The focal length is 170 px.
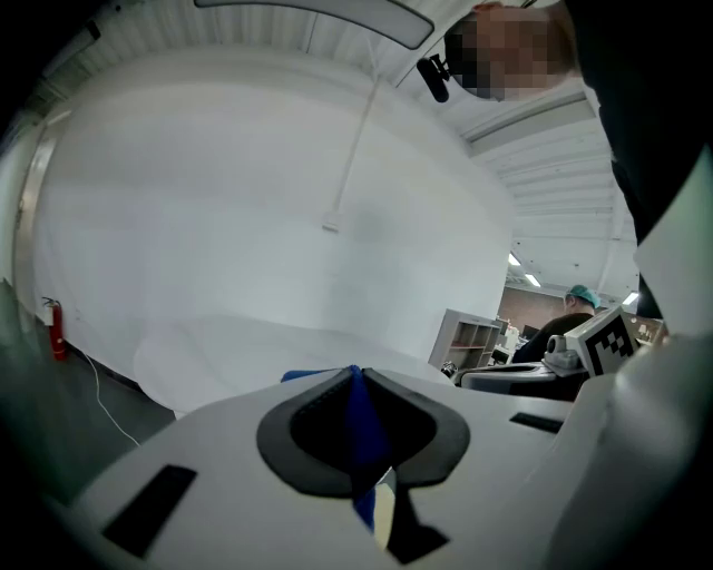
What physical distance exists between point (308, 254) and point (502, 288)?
2026 millimetres

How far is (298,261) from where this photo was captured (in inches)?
31.96

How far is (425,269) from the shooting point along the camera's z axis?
1088 millimetres

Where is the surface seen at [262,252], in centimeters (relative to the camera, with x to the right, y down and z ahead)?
(-45.2, -16.8, 74.5)

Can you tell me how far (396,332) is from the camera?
108.3cm

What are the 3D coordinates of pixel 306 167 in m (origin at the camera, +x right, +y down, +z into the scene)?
(-0.252, -0.618, 0.746)

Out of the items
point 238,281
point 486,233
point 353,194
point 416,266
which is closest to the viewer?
point 238,281

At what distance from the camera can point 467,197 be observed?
3.768 ft

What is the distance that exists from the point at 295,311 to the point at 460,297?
1.257 meters

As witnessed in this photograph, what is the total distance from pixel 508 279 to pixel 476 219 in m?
4.680

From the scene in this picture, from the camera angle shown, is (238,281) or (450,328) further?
(450,328)

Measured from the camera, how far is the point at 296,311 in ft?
2.775

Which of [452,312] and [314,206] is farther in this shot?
[452,312]

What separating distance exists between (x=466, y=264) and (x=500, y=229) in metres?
0.740

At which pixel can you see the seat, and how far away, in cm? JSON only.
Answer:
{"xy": [256, 340], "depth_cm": 63.2}

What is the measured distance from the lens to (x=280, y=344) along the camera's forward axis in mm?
662

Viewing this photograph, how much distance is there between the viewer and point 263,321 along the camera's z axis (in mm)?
793

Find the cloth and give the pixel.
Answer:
(359, 429)

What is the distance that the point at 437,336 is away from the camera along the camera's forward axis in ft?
4.040
